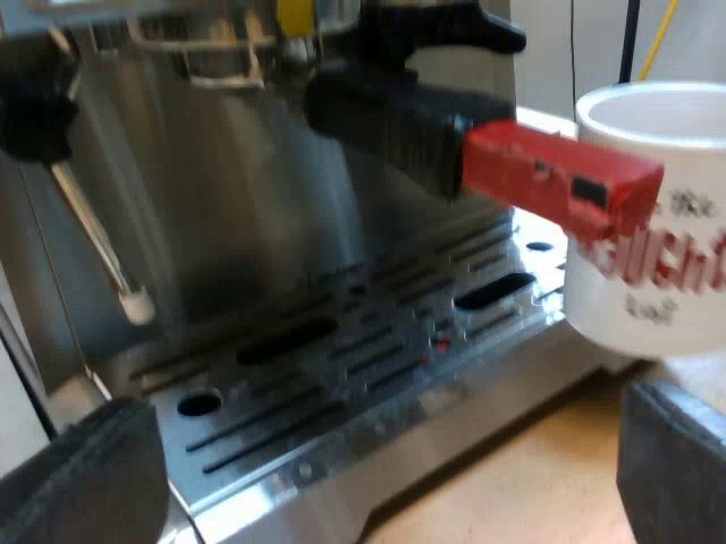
range the steam wand located at column 96, row 238 to the slotted drip tray located at column 284, row 397: 107 mm
d(the espresso machine located at column 250, row 170, the pale wooden tabletop located at column 511, row 476): 195 mm
distance from the spot at column 211, row 297 to the spot at column 453, row 519: 161 mm
